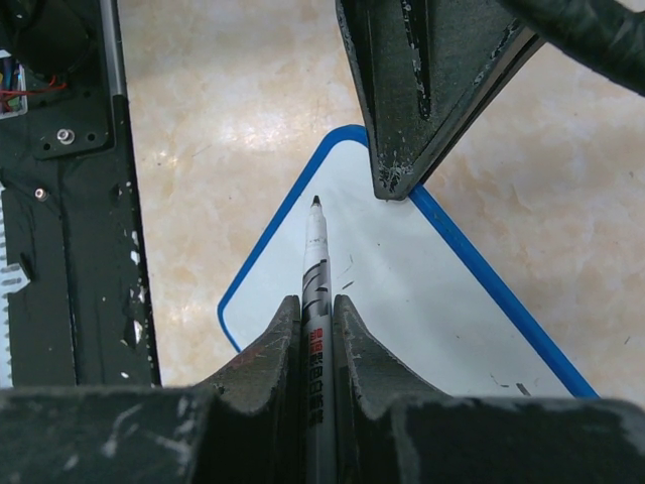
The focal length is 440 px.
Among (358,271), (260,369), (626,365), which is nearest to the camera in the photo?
(260,369)

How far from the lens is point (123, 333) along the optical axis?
0.36 m

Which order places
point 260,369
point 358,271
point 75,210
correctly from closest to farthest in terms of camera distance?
point 260,369, point 358,271, point 75,210

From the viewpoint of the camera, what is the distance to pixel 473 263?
0.539 ft

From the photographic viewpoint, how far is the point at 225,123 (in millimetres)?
375

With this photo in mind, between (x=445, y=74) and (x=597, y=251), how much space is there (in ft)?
0.87

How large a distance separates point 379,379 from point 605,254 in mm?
326

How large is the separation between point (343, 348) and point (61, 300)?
34.5 cm

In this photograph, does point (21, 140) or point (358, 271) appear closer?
point (358, 271)

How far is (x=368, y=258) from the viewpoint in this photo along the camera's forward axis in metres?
0.20

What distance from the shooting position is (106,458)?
32 millimetres

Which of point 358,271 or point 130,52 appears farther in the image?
point 130,52

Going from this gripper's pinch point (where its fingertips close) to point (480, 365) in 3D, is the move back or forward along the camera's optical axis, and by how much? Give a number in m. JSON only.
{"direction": "forward", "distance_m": 0.030}

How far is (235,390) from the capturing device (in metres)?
0.07

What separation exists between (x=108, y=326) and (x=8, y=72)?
0.25 metres

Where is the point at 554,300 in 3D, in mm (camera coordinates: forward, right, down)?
(328, 178, 45)

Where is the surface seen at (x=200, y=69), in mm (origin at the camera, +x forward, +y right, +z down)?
(385, -107, -152)

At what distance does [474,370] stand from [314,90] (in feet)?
0.90

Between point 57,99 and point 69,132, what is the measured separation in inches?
1.39

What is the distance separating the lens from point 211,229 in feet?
1.19

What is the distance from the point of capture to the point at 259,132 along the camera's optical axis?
37.1cm

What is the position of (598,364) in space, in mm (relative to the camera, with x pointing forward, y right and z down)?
(318, 207, 92)

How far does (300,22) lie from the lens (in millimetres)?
381

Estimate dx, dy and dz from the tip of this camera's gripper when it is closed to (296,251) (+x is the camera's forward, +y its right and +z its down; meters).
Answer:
(0.099, -0.014, -0.016)

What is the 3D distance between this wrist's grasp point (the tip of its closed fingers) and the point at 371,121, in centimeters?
7.0

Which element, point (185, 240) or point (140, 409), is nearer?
point (140, 409)

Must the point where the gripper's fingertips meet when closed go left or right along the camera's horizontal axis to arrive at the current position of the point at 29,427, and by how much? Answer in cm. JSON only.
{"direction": "left", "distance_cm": 2.2}
